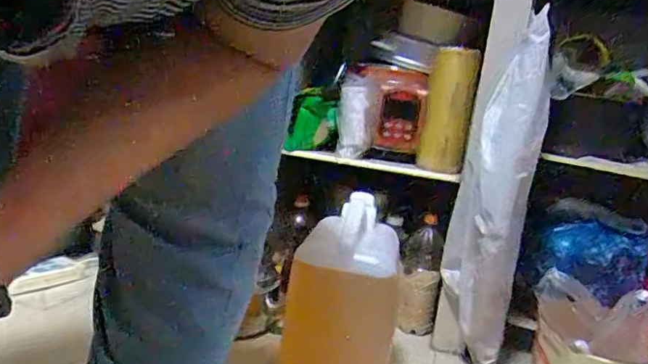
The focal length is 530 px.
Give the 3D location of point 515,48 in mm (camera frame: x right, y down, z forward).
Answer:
(362, -251, 1002)

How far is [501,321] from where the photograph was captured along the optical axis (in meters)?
1.054

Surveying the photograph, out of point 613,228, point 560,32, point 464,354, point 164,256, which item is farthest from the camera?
point 560,32

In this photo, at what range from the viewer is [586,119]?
3.830 feet

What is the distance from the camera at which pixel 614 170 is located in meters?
1.041

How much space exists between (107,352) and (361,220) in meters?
0.518

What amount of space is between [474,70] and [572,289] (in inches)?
18.83

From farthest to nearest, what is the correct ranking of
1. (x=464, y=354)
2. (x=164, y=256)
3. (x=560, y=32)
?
(x=560, y=32) → (x=464, y=354) → (x=164, y=256)

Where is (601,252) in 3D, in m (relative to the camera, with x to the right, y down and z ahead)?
(0.526, 0.134, 0.998)

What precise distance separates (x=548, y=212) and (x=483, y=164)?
0.305 meters

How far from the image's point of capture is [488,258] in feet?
3.167

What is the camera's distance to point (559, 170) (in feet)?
3.759

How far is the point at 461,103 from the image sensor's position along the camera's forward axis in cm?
111.4

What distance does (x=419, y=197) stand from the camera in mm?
1211

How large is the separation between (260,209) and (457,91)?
2.614ft

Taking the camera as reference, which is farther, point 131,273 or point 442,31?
point 442,31

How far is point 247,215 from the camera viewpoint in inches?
16.88

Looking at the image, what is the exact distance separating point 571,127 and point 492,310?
453 mm

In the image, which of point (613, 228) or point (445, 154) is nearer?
point (613, 228)

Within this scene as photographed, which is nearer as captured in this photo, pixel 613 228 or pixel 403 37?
pixel 613 228

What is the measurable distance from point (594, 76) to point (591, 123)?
10.4cm

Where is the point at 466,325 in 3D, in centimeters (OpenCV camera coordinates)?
(28.5, 28.5, 105.4)

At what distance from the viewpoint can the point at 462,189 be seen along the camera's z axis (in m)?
1.063
